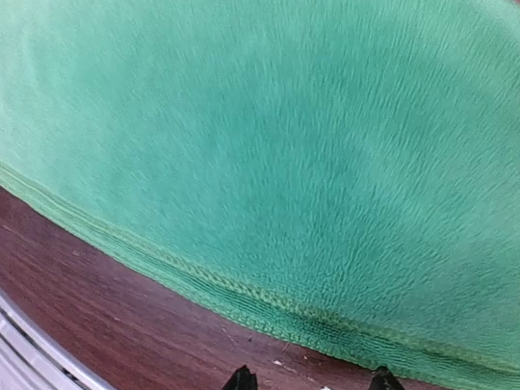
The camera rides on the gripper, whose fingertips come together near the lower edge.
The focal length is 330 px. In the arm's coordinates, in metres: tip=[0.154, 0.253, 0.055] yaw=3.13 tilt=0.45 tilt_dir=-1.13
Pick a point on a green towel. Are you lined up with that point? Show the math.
Green towel: at (357, 166)
Where the gripper would land: (329, 340)
Error right in the image ≈ 0.012 m
Error up in the image ≈ 0.069 m
Image right, in the arm's axes = (cos(yaw), sin(yaw)) = (cos(3.13), sin(3.13)) = (-1.000, 0.012)
Image up, in the arm's axes = (-sin(yaw), cos(yaw)) = (-0.012, -1.000)
Move = error right * image right + error up * image up = 0.012 * (-1.000, 0.012) + 0.069 * (-0.012, -1.000) = (-0.013, -0.069) m
Target = tip + move = (0.154, 0.253) + (-0.013, -0.069) = (0.141, 0.184) m
Length of the move = sqrt((-0.013)^2 + (-0.069)^2) = 0.070 m
Lined up (within 0.02 m)? 0.070 >= 0.02, so no
